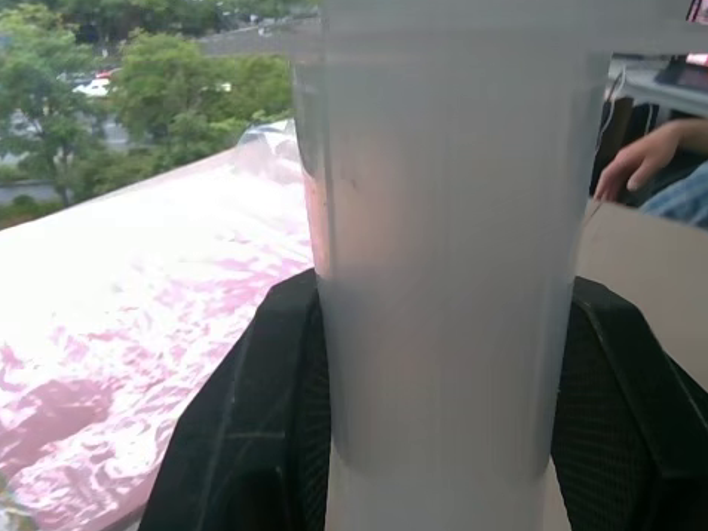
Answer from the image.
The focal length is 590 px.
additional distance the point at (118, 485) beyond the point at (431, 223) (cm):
18.2
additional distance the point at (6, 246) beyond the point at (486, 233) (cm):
33.2
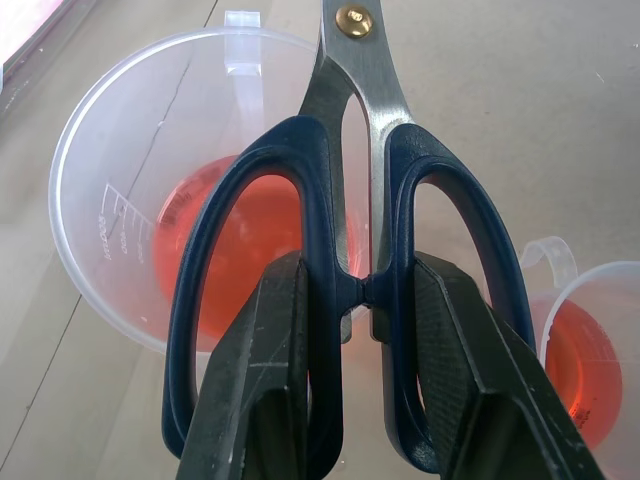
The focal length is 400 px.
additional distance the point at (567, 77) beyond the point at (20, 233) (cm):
4.7
